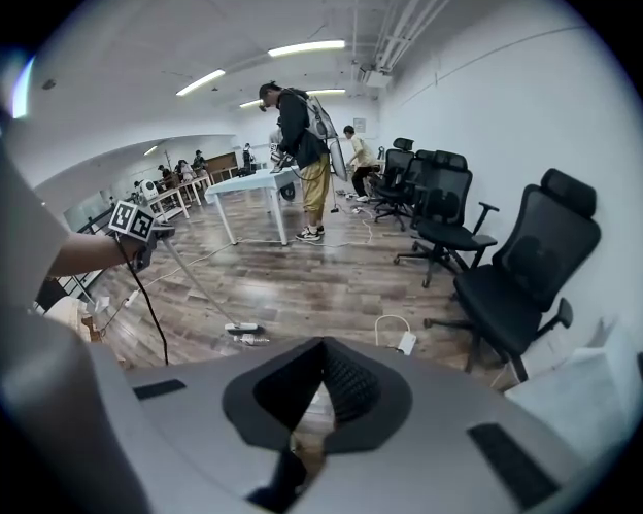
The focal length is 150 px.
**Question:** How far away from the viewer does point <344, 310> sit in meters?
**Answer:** 1.05 metres.

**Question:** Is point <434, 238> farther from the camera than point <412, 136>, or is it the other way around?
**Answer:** Point <412, 136>.

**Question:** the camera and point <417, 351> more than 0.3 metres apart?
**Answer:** Yes.

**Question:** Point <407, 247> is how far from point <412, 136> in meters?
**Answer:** 2.38 metres.

